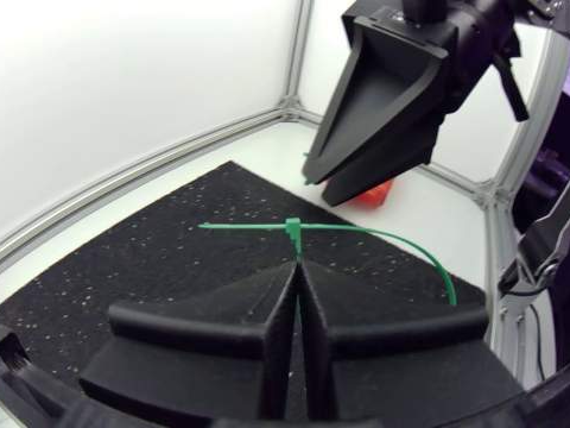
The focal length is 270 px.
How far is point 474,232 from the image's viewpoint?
513 millimetres

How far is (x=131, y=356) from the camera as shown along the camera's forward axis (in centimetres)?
3.5

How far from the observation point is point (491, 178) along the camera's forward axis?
1.910ft

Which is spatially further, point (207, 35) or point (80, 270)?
point (207, 35)

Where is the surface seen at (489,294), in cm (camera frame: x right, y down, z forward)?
(36.0, 15.2, 36.3)

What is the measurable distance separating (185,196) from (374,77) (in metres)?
0.418

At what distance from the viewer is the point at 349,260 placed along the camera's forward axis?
406mm

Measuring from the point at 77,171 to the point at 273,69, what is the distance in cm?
60.6

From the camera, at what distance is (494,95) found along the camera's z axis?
48.3cm

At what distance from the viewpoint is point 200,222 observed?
0.426m

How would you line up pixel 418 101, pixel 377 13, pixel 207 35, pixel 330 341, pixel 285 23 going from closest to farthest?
pixel 330 341, pixel 418 101, pixel 377 13, pixel 207 35, pixel 285 23

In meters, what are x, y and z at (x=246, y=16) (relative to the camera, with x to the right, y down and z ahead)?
(-0.102, -0.485, 0.531)

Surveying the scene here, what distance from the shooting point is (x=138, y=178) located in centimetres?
49.1

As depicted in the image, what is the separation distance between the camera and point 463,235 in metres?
0.499

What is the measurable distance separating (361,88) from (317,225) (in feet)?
1.130

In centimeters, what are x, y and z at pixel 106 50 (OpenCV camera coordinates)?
(-31.4, -27.1, 32.4)

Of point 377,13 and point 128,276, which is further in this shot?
point 128,276

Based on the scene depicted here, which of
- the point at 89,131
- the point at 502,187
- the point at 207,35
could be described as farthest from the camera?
the point at 502,187

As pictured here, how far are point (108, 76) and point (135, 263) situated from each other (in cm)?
32.6

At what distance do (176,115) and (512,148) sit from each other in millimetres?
836

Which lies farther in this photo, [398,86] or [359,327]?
[398,86]

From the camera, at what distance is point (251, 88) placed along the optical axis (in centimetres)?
69.6

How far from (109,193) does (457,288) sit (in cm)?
65.4
